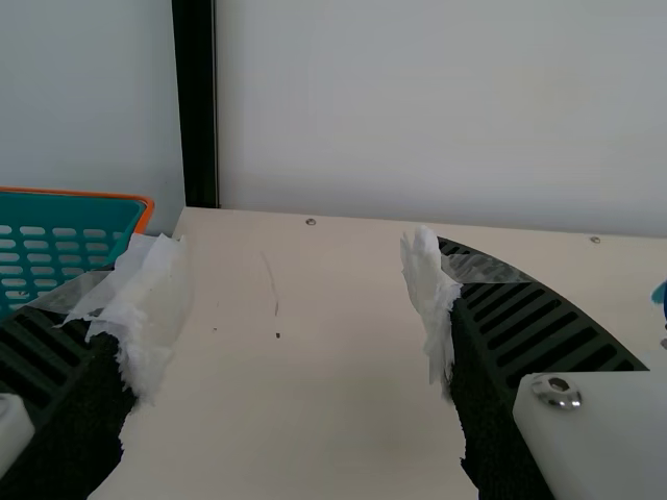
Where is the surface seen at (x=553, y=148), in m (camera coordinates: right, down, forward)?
(0.319, -0.138, 0.583)

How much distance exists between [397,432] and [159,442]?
0.176 m

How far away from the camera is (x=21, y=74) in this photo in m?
0.471

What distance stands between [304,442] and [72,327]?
0.823 feet

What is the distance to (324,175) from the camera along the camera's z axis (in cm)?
58.6

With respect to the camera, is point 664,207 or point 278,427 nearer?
point 278,427

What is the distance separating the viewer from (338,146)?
1.852 feet

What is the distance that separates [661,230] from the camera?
0.668m

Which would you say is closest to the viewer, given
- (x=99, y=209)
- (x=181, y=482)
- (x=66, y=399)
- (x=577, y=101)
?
(x=66, y=399)

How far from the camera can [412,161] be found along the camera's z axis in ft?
1.914

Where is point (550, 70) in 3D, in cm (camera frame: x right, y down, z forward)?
(28.4, -22.6, 52.6)

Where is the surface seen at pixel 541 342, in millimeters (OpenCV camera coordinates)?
(42, 20, 82)

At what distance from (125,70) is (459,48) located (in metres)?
0.407

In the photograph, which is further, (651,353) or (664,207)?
(664,207)

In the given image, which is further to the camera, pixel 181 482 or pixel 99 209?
pixel 99 209

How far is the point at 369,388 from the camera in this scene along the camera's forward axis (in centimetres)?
34.6

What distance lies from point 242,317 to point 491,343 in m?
0.329

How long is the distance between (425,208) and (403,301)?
0.227 meters

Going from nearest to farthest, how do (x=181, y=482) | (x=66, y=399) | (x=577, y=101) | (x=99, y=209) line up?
1. (x=66, y=399)
2. (x=181, y=482)
3. (x=99, y=209)
4. (x=577, y=101)

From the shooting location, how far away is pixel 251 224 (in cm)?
50.8

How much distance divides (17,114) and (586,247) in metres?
0.780

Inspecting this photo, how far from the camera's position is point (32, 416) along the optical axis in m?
0.068

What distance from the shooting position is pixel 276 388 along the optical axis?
0.333 meters
